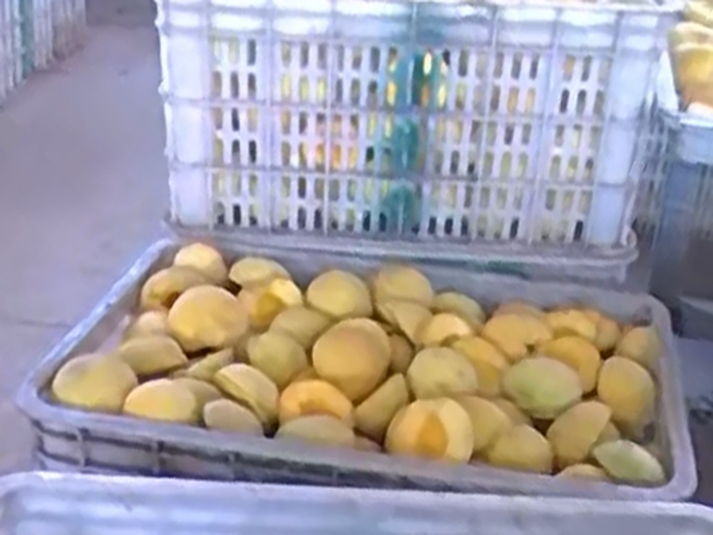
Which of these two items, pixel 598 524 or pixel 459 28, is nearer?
pixel 598 524

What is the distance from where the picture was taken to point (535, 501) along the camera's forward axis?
0.736m

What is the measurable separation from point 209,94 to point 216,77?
0.021m

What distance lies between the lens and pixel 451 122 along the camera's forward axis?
3.549ft

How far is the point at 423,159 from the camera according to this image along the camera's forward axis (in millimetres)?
1110

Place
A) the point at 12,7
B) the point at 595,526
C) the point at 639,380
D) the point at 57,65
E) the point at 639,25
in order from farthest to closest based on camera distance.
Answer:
the point at 57,65
the point at 12,7
the point at 639,25
the point at 639,380
the point at 595,526

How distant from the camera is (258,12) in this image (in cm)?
103.5

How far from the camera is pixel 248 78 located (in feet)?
3.503

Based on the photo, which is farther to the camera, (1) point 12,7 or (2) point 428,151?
(1) point 12,7

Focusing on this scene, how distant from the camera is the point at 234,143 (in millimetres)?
1101

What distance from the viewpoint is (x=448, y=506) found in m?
0.734

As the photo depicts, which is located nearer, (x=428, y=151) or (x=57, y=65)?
(x=428, y=151)

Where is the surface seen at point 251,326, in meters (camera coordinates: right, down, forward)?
(-0.099, 0.056, 0.993)

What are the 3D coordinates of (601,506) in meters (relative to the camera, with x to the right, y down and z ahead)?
(0.174, 0.169, 0.737)

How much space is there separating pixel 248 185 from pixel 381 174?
143mm

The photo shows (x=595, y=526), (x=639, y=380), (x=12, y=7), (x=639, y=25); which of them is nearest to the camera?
(x=595, y=526)

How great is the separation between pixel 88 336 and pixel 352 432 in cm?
26.1

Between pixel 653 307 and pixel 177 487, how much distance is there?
506mm

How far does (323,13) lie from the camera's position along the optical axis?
1.014 meters

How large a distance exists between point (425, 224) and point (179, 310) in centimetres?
29.9

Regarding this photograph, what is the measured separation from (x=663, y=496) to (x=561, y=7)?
20.62 inches

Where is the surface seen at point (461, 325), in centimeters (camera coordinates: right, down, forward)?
(9.8, 5.4, 97.5)

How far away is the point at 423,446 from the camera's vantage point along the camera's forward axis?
32.31 inches
